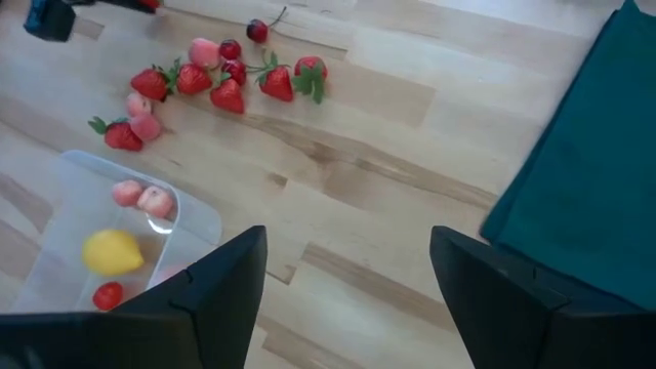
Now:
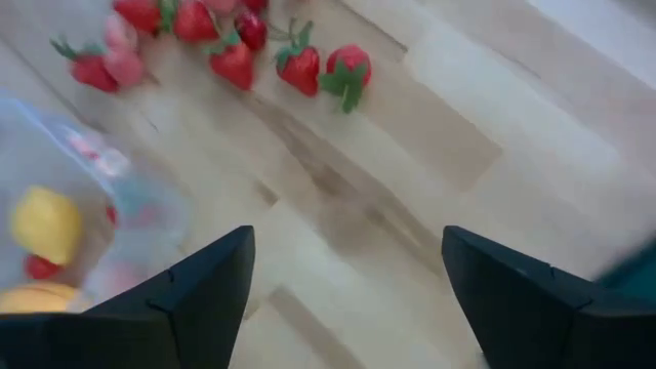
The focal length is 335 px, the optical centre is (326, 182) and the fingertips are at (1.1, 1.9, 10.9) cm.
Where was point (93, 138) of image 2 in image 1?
[136, 181]
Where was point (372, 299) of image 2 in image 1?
[383, 226]
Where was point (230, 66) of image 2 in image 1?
[226, 95]
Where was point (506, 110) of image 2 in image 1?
[427, 64]
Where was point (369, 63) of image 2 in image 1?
[323, 62]
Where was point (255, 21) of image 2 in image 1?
[236, 63]
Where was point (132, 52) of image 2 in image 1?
[149, 115]
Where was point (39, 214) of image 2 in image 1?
[106, 242]
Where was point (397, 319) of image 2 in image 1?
[407, 233]
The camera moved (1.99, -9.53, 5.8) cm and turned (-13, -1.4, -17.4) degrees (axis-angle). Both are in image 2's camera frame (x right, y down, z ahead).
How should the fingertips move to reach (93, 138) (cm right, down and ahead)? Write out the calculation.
Match in image 1: (136, 181)
Lens distortion: small
With the camera's turn undone = (136, 181) rotated by (13, 1.4, 17.4) degrees = (159, 47)
Parallax in y = 47 - 138 = -91 px
Pixels from centre = 47 - 182 = -135 px
Depth = (focal length * move down - pixels from centre * move ahead) / parallax = (335 * (-9.53) - (-135) * 5.8) / (-91) = (-3192.55 - (-783)) / (-91) = -2409.55 / (-91) = 26.5 cm
Right of the camera: about -18.6 cm
Down from the camera: about -3.5 cm
Offset = (right, down, depth) - fingertips = (-18.6, -3.5, 26.5) - (1.1, 1.9, 10.9) = (-19.7, -5.4, 15.6) cm
Would closing now pinch that exact spot? no
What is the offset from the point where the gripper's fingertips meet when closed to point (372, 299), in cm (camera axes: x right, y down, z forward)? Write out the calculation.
Match in image 1: (383, 226)
Lens distortion: small
With the camera's turn undone = (383, 226) rotated by (13, 1.4, 17.4) degrees = (387, 167)
Parallax in y = 167 - 299 = -132 px
Pixels from centre = 167 - 182 = -15 px
Depth = (focal length * move down - pixels from centre * move ahead) / parallax = (335 * (-9.53) - (-15) * 5.8) / (-132) = (-3192.55 - (-87)) / (-132) = -3105.55 / (-132) = 23.5 cm
Right of the camera = (x - centre x) * depth / focal length = (372 - 326) * 23.5 / 335 = 3.2 cm
Down from the camera = (y - centre y) * depth / focal length = (299 - 182) * 23.5 / 335 = 8.2 cm
Offset = (right, down, depth) - fingertips = (3.2, 8.2, 23.5) - (1.1, 1.9, 10.9) = (2.1, 6.3, 12.6) cm
Would closing now pinch that exact spot? no
